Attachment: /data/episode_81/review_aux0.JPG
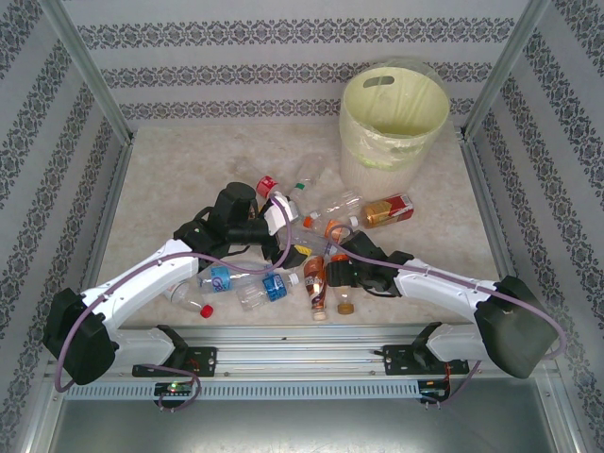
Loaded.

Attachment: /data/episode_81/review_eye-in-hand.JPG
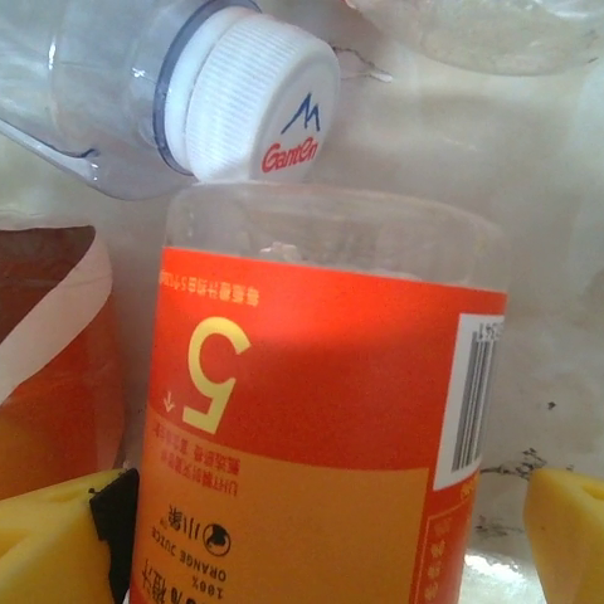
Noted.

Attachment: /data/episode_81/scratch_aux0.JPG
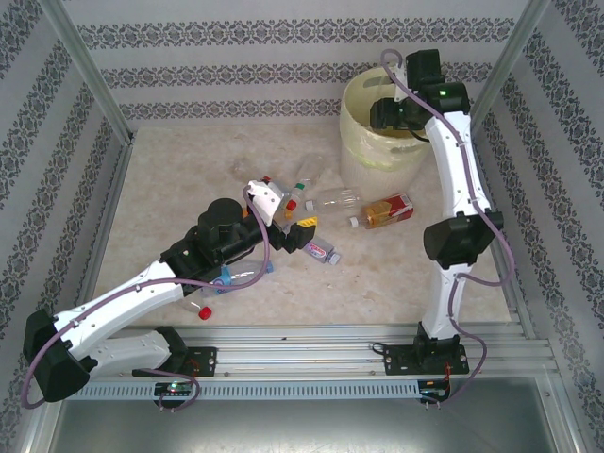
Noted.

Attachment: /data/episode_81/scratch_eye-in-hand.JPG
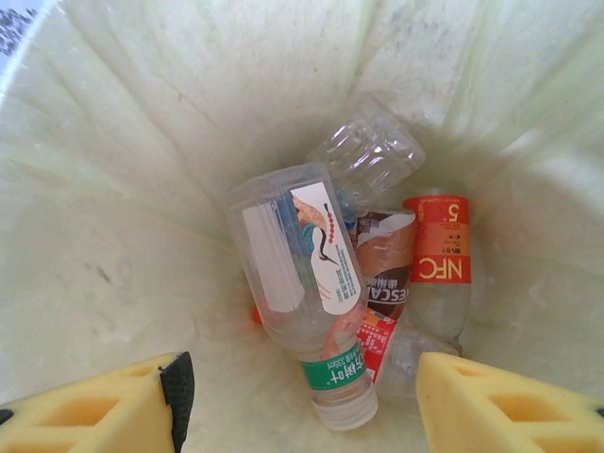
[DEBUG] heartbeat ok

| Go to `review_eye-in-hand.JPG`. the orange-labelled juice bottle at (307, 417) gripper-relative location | 0 centimeters to the left, 3 centimeters up and 2 centimeters back |
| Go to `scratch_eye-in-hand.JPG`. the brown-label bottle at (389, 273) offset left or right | 7 centimeters to the right |
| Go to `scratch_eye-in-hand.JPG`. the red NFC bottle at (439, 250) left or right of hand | Right |
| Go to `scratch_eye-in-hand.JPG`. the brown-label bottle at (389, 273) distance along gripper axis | 19 centimeters |
